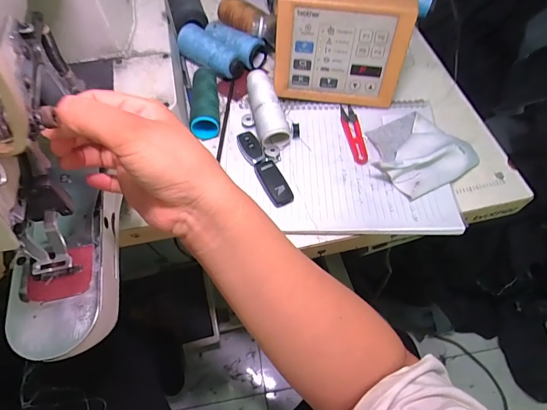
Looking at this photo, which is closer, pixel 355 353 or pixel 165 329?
pixel 355 353

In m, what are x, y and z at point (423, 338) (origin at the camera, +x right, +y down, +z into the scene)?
(0.437, 0.388, 1.065)

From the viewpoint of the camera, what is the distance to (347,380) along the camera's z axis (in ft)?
0.929

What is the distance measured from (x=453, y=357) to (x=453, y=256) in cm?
35.1

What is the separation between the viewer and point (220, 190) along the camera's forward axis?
9.64 inches

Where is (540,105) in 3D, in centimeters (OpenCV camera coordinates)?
(59.7, -22.3, 81.8)

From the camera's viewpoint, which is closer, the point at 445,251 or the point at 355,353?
the point at 355,353

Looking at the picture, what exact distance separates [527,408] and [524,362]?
153mm

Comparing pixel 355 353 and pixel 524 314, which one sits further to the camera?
pixel 524 314

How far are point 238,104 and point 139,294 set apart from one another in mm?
619

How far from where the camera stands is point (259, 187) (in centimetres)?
48.3

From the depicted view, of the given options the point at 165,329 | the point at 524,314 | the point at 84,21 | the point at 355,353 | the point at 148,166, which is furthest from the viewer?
the point at 524,314

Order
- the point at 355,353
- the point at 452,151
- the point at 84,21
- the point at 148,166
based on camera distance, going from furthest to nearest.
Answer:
the point at 452,151
the point at 84,21
the point at 355,353
the point at 148,166

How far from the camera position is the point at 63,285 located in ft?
0.964

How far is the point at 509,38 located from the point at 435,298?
709mm

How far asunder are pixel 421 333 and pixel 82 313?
39.95 inches

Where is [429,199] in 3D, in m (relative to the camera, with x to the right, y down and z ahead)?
(0.198, -0.007, 0.465)

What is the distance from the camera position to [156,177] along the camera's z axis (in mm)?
227

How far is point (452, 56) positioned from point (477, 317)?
72.7 centimetres

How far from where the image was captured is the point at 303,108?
1.782 feet

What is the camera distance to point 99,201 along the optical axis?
1.108 feet

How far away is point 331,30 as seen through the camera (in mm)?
474

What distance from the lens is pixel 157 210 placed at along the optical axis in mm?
251
